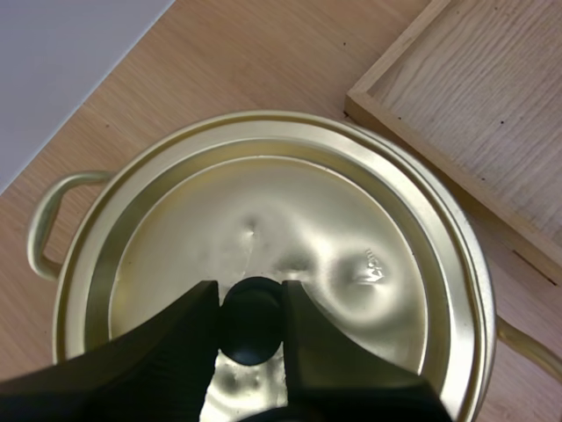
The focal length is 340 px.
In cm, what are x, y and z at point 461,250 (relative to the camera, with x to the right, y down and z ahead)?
(6.9, 1.7, 13.3)

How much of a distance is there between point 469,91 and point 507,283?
11.5 cm

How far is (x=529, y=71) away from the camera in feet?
0.658

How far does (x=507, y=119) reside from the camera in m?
0.199

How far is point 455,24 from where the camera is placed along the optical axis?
0.209 m

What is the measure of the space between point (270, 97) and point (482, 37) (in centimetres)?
13.4

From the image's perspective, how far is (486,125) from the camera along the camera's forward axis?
0.200 meters

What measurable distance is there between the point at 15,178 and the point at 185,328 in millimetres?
231

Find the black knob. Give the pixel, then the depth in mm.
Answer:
(252, 324), 117 mm

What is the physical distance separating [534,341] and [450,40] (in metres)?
0.182

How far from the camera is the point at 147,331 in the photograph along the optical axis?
0.279ft

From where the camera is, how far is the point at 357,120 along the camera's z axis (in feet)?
0.692

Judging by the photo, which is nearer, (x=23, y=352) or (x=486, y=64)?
(x=486, y=64)

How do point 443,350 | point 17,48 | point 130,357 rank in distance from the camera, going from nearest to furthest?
point 130,357 → point 443,350 → point 17,48

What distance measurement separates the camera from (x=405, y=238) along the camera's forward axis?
14.0 cm

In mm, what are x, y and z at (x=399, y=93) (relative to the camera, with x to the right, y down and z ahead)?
(70, -69, 208)

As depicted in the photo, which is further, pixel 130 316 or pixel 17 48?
pixel 17 48

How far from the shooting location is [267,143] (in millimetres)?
145
